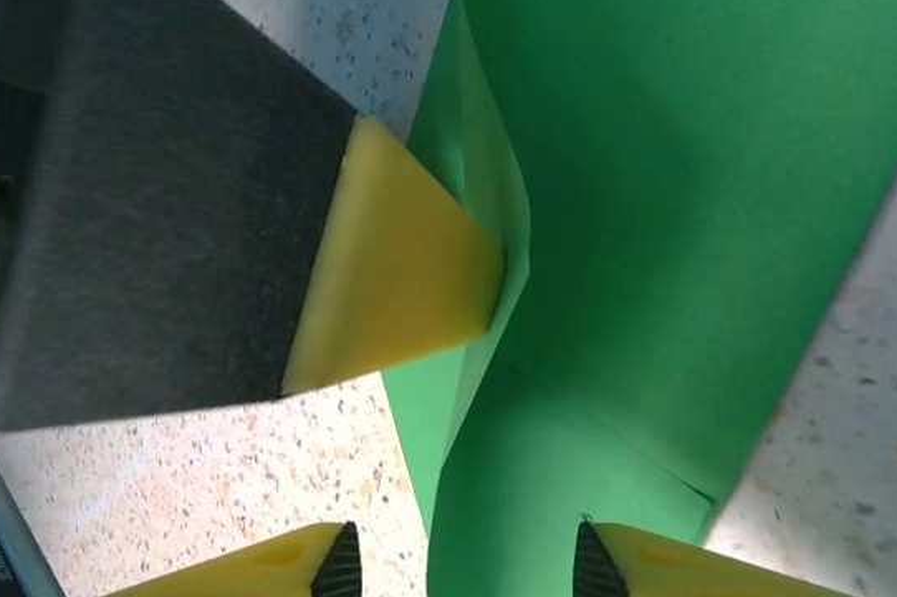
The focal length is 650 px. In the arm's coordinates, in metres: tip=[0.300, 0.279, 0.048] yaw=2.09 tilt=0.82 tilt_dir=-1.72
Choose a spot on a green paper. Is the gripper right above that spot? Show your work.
Green paper: at (707, 85)
Spot straight below the gripper: (601, 495)
Offset right in the picture ≈ 0.022 m
Offset up in the picture ≈ 0.073 m
Picture right, in the arm's axes = (cos(yaw), sin(yaw)) = (cos(2.09), sin(2.09)) = (-0.496, 0.868)
Picture up, in the arm's axes = (-sin(yaw), cos(yaw)) = (-0.868, -0.496)
Move = offset right × picture right + offset up × picture up = 0.022 × (-0.496, 0.868) + 0.073 × (-0.868, -0.496) = (-0.074, -0.017) m
Goal = tip + move = (0.300, 0.279) + (-0.074, -0.017) = (0.226, 0.262) m
Length of the move = √((-0.074)² + (-0.017)²) = 0.076 m
Lined up (within 0.02 m)? 0.076 ≥ 0.02, so no
